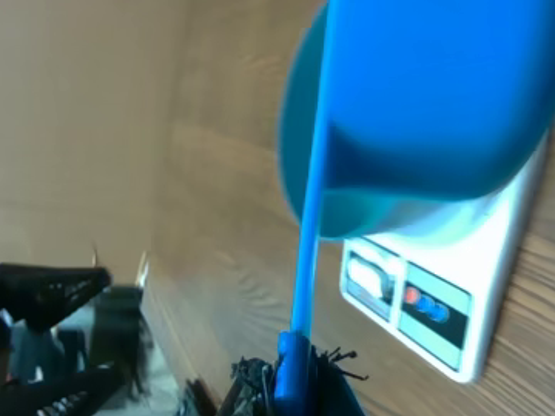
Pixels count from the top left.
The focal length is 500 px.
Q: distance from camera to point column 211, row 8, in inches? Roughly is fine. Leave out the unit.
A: 37
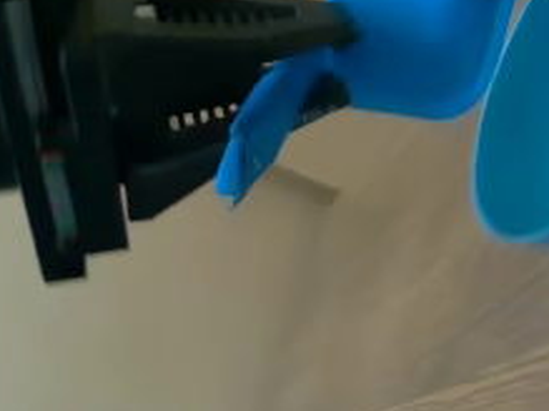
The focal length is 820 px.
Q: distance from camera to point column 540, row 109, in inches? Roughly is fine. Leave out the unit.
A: 17
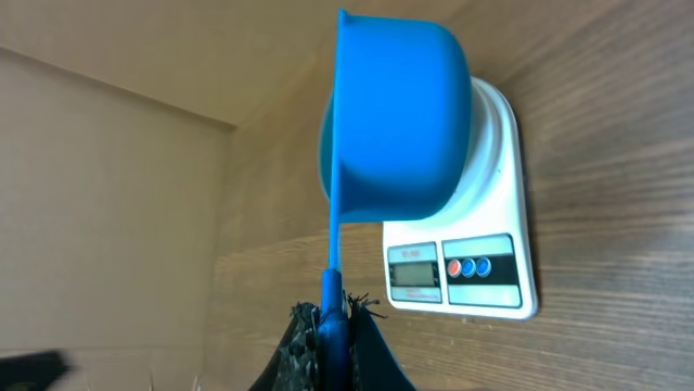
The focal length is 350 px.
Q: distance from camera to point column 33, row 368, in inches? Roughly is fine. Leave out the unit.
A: 9
